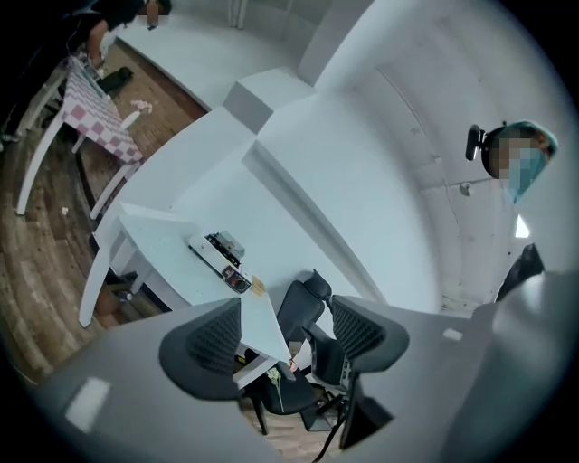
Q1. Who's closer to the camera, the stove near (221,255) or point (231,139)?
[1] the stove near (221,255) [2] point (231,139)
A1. [1] the stove near (221,255)

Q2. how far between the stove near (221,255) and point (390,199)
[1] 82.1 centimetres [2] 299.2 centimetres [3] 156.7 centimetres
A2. [3] 156.7 centimetres

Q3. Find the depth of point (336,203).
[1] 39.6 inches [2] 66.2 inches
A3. [1] 39.6 inches

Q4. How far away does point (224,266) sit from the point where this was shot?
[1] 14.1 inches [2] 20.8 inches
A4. [2] 20.8 inches

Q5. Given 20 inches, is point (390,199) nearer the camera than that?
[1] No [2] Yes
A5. [1] No

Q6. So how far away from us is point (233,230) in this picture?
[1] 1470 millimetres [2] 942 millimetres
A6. [2] 942 millimetres

